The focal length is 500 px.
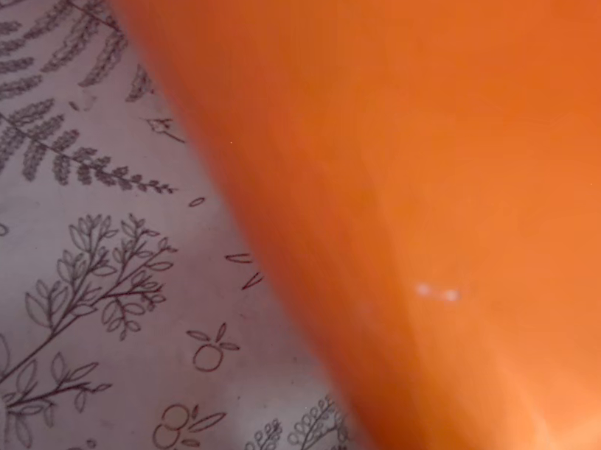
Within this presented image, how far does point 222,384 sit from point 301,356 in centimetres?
1.8

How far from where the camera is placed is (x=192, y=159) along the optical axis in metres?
0.12

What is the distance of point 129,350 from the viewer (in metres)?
0.12

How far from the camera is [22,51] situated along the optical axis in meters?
0.12

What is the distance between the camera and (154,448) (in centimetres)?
11.5

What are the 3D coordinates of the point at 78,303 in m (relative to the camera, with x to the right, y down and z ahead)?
(-0.045, 0.015, 0.116)

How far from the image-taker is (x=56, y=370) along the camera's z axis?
115 mm

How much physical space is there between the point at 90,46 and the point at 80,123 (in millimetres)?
17

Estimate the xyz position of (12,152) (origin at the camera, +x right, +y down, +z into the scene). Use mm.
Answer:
(-59, -15, 118)

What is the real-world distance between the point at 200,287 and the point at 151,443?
32mm

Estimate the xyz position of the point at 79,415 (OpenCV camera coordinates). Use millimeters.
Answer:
(-44, 36, 114)

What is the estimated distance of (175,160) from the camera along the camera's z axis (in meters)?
0.12

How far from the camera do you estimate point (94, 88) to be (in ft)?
0.40

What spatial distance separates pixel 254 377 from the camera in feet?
0.39

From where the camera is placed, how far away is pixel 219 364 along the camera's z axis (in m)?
0.12

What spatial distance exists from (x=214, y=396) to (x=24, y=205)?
56 mm
